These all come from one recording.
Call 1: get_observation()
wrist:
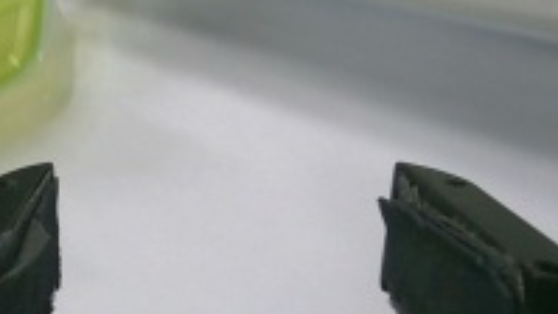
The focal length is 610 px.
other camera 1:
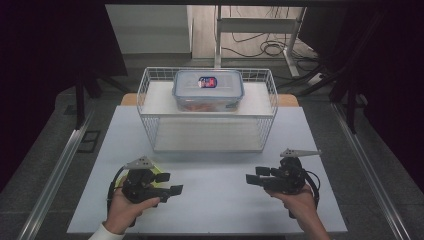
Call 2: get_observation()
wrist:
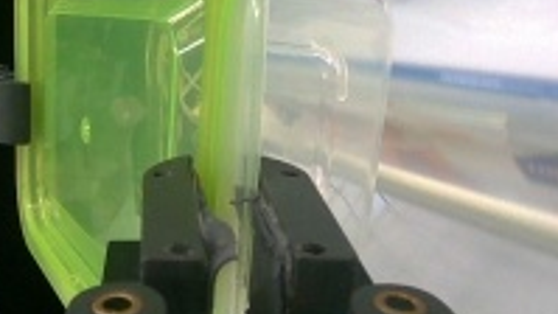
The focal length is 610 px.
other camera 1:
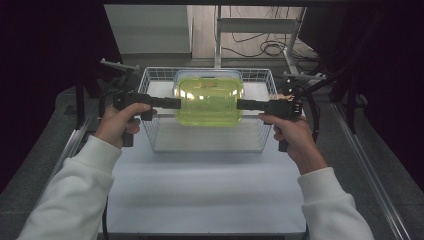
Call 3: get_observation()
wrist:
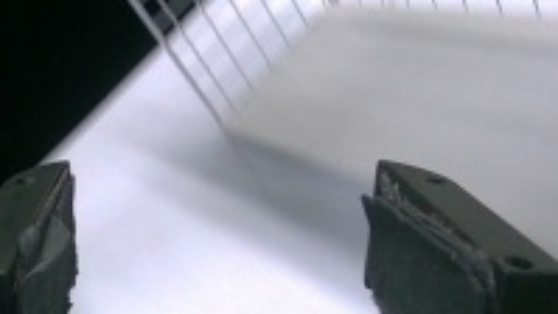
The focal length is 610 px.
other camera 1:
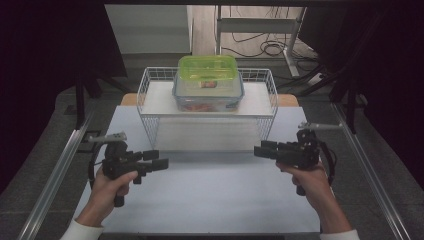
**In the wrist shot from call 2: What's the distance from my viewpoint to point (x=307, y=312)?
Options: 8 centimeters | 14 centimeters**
8 centimeters

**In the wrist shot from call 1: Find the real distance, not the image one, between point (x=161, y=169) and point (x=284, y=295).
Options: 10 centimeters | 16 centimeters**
10 centimeters

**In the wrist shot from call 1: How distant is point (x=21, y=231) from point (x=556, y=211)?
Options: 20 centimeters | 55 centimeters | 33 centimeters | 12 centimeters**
20 centimeters

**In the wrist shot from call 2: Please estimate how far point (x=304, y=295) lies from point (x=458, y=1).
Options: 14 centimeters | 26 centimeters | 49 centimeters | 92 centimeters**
14 centimeters

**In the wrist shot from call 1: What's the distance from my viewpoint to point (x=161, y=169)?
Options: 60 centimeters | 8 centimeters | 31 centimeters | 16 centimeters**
31 centimeters

